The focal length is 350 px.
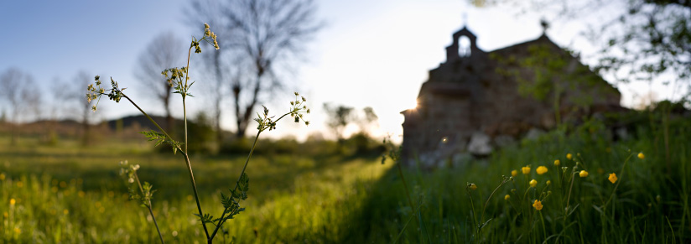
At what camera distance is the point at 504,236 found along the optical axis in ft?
6.00

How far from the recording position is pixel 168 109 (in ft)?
72.1

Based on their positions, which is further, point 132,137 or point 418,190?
point 132,137

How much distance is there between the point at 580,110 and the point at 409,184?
15.6ft

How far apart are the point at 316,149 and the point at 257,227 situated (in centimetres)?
1640

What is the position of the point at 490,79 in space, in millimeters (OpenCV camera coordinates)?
(4277, -1257, 10266)

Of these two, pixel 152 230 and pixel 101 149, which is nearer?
pixel 152 230

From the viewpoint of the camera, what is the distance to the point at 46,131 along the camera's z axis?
30953 mm

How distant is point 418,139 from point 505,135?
69.3 inches

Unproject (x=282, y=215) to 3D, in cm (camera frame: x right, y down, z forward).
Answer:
(-54, 79, 297)

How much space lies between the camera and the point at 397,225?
8.43 ft

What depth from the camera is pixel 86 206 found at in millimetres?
3889

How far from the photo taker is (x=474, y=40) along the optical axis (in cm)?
1001

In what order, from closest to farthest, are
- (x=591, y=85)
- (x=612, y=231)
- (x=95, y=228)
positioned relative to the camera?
1. (x=612, y=231)
2. (x=95, y=228)
3. (x=591, y=85)

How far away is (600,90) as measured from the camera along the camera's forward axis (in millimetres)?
4672

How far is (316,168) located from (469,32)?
19.1 ft

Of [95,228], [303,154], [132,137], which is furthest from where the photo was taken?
[132,137]

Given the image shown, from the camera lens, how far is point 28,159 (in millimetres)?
9719

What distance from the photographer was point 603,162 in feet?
9.90

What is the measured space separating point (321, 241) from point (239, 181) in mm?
1329

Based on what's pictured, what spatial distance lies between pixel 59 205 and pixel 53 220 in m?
0.49

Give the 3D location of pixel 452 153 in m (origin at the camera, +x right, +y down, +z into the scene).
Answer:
(2.23, 0.65, 7.29)

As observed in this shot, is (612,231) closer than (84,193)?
Yes
